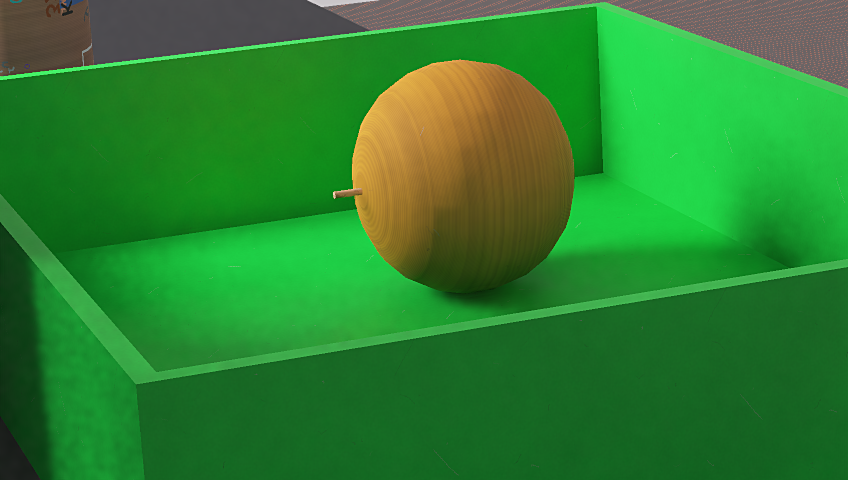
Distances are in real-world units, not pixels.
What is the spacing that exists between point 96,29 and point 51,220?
20.21 inches

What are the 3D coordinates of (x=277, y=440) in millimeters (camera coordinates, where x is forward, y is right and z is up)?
(622, -36, -49)

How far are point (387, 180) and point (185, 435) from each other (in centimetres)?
27.9

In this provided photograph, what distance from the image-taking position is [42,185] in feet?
3.258

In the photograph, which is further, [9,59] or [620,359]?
[9,59]

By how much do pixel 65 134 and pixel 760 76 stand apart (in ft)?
0.897

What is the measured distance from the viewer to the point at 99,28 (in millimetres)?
1498

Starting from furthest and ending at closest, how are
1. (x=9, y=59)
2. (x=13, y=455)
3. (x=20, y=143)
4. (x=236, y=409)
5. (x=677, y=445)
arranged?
(x=9, y=59) > (x=20, y=143) > (x=13, y=455) > (x=677, y=445) > (x=236, y=409)

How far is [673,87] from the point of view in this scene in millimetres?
996

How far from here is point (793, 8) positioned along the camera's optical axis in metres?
5.334

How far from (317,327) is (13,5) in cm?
24.4

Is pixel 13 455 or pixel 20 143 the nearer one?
pixel 13 455

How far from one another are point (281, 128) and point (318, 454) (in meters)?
0.408

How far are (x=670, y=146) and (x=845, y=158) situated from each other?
14.4 cm

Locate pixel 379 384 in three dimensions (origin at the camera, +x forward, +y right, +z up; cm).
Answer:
(62.8, -1.1, -3.6)

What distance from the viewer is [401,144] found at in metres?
0.877

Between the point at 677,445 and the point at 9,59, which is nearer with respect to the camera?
the point at 677,445

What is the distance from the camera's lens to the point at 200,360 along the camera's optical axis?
857 mm

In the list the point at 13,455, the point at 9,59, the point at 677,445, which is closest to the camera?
the point at 677,445

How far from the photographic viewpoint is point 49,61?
106.0 centimetres

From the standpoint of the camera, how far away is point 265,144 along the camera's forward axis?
1021 mm

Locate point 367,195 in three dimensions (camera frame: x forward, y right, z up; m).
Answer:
(0.892, -0.020, 0.016)

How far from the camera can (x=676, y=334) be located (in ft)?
2.145
